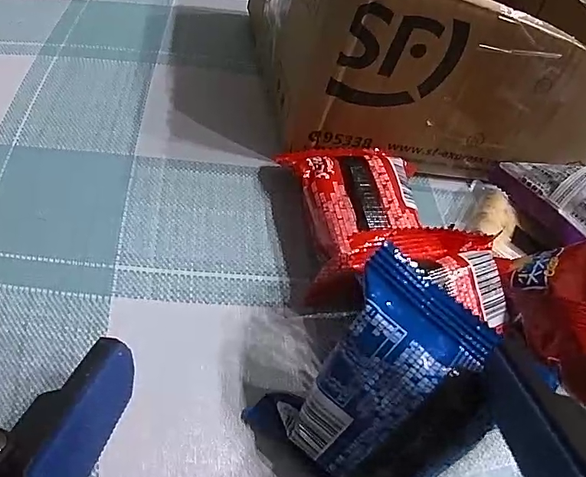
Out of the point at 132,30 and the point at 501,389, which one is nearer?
the point at 501,389

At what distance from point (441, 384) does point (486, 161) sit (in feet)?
0.551

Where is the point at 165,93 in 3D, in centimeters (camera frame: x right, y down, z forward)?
(-6.9, -7.7, 24.1)

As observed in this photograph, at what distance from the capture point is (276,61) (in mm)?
231

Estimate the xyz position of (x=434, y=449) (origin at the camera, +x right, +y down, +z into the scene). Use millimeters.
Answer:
(37, 57, 113)

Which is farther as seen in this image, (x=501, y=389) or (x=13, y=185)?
(x=13, y=185)

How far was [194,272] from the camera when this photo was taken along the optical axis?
0.597 feet

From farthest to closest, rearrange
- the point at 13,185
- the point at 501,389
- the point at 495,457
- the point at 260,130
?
the point at 260,130, the point at 13,185, the point at 495,457, the point at 501,389

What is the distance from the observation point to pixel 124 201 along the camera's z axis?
193 millimetres

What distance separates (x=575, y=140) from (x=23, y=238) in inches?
11.21

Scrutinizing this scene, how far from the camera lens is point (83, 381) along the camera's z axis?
0.293 feet

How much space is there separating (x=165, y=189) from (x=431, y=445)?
0.150 meters

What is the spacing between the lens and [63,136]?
206 mm

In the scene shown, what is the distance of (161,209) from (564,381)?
0.548 feet

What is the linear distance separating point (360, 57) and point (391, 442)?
5.65 inches

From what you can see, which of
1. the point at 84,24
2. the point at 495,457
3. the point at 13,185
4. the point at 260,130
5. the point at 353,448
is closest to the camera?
the point at 353,448

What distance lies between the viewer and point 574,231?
19.8 centimetres

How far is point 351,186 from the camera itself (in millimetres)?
191

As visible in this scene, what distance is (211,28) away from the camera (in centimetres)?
29.0

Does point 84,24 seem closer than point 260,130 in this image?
No

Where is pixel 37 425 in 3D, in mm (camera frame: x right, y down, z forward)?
(-48, 35, 74)

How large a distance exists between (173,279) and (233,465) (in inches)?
2.90

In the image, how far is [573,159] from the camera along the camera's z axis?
24.5cm
